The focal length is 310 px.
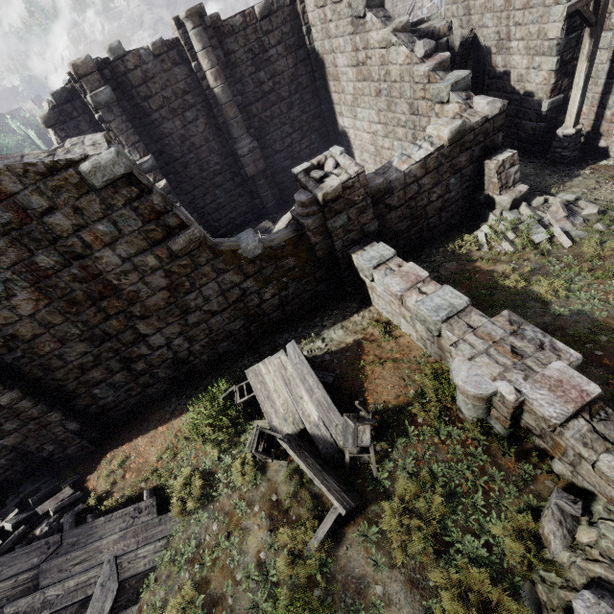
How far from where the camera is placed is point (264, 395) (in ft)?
23.2

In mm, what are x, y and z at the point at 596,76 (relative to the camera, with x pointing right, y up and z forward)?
(9503, 7580, 10086)

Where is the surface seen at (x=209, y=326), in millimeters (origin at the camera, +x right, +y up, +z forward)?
(-2651, -536, 8359)

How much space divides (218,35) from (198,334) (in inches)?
482

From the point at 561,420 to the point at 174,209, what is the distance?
7.60 m

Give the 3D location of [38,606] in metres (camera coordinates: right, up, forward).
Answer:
(-4.56, -5.10, 5.22)

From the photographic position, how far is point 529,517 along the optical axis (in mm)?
4383

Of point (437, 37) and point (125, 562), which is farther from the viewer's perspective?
point (437, 37)

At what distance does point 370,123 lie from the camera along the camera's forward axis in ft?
41.6

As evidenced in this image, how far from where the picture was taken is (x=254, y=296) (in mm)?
8438

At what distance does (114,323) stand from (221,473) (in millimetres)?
4209

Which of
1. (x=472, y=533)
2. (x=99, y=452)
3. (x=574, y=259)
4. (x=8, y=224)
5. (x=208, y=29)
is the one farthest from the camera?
(x=208, y=29)

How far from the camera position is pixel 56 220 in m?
5.68

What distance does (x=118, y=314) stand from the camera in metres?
7.13

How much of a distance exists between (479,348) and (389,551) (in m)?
3.51

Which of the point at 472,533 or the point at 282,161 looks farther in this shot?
the point at 282,161

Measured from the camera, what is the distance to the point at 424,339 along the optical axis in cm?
683

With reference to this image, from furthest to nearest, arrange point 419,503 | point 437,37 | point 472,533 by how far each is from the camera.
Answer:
point 437,37 → point 419,503 → point 472,533

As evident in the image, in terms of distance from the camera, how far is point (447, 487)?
505 cm

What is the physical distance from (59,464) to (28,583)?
11.3 ft

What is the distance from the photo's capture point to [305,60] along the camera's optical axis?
13883 mm

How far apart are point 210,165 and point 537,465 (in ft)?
51.9
